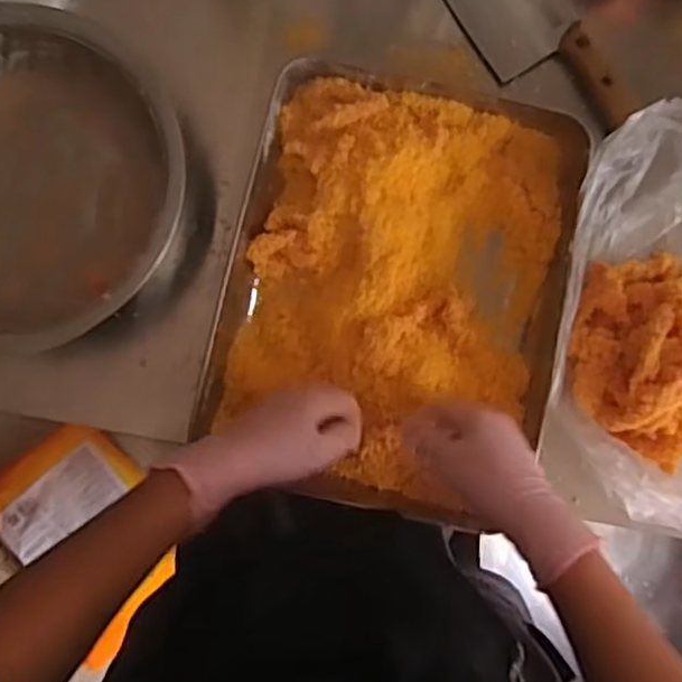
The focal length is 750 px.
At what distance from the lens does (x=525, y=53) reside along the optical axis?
26.15 inches

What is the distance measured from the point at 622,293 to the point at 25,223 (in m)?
0.527

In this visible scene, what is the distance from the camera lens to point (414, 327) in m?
0.647

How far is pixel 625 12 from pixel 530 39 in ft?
0.363

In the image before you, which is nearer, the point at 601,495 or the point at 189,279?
the point at 601,495

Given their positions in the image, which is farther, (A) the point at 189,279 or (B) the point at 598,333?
(A) the point at 189,279

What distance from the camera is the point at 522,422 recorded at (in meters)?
0.639

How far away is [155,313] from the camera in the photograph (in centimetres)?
72.2

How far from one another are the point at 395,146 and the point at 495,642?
38.5cm

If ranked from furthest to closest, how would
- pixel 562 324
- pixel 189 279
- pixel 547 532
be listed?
pixel 189 279
pixel 562 324
pixel 547 532

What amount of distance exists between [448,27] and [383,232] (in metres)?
0.208

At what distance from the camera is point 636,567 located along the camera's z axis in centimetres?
138.9

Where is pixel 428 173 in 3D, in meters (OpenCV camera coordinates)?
(0.077, -0.148, 0.640)

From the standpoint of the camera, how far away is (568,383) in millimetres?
627

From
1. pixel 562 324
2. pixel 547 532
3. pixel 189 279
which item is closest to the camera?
pixel 547 532

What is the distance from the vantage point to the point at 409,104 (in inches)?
25.24

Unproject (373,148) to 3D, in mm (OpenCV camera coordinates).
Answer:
(28, -165, 624)

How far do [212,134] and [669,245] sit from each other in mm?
438

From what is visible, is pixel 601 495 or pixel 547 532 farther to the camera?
pixel 601 495

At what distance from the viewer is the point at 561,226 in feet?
2.108

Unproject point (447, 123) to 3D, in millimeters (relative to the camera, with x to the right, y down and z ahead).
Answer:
(94, -193, 643)

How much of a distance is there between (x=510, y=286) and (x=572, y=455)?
0.151m

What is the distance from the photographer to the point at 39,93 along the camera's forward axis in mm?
668
